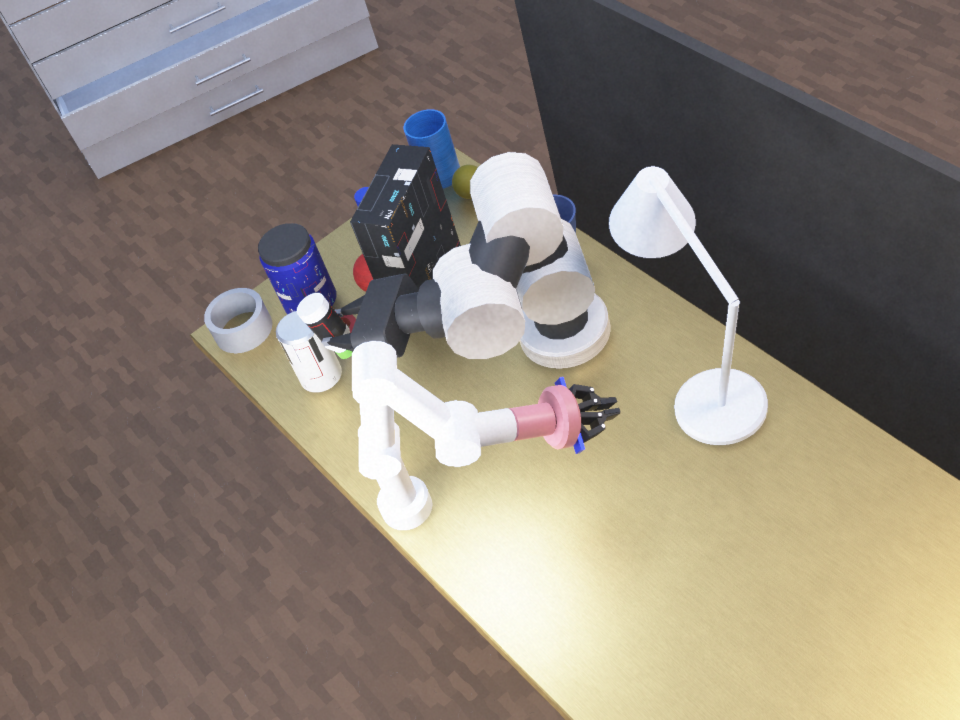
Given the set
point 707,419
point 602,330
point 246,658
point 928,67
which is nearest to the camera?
point 707,419

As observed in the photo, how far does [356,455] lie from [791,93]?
790 mm

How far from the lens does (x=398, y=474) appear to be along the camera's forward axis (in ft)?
5.40

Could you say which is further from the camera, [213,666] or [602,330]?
[213,666]

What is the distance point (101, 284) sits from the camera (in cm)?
323.7

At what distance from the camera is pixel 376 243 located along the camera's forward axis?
183.1 centimetres

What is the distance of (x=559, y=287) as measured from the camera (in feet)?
5.63

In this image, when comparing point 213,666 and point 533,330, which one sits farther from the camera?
point 213,666

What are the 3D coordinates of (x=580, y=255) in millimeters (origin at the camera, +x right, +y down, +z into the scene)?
(139, -145, 1742)

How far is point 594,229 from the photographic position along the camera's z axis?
8.040 feet

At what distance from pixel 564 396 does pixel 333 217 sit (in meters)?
1.79

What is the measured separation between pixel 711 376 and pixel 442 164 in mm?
627

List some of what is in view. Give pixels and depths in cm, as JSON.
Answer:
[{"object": "mug", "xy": [435, 137], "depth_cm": 205.6}]

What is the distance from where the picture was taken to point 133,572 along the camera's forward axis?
264.0 cm

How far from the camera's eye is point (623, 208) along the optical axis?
1576 mm

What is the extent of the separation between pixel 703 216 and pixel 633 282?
25.7cm

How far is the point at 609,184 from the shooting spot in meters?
2.28

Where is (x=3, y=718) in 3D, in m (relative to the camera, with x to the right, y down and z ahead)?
(-0.940, 0.707, 2.483)
